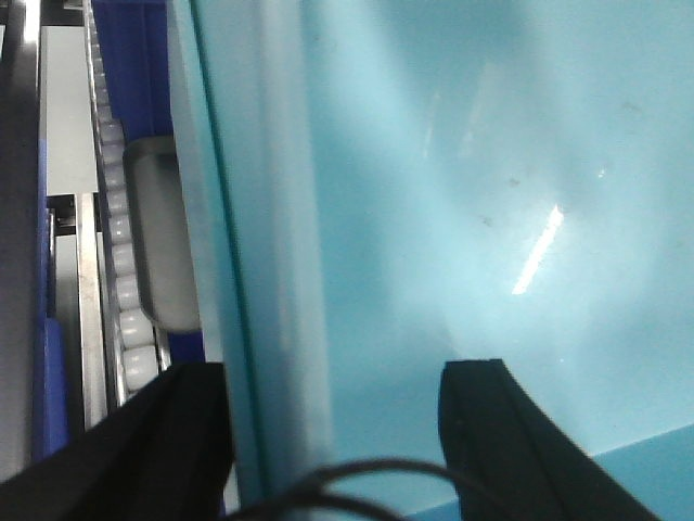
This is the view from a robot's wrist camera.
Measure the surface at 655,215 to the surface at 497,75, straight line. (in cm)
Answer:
Somewhere around 8.6 centimetres.
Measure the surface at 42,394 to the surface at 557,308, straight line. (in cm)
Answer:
Somewhere around 31.7 centimetres.
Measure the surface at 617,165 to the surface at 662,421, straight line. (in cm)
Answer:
Somewhere around 10.3 centimetres.
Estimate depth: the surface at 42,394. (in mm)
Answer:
It's about 347 millimetres away.
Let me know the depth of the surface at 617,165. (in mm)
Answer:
Looks like 205 millimetres.
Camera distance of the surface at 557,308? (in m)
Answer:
I'd say 0.198 metres.
